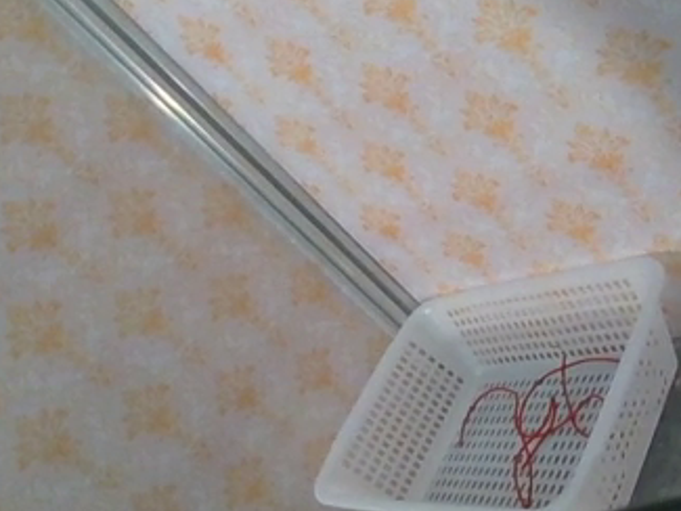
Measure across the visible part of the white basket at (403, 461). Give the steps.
True size ~ 34.9 cm
Edges: (334, 444), (672, 379)
Size in the image = sqrt((672 - 334)**2 + (444 - 379)**2) = 344 px
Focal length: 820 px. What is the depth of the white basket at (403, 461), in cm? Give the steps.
Distance = focal length * true size / size in the image = 820 * 34.9 / 344 = 83.2 cm
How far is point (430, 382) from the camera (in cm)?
92.2
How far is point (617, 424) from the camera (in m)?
0.616
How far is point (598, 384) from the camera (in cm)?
79.9
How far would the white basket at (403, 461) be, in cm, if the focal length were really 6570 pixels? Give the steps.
Distance = focal length * true size / size in the image = 6570 * 34.9 / 344 = 666.5 cm
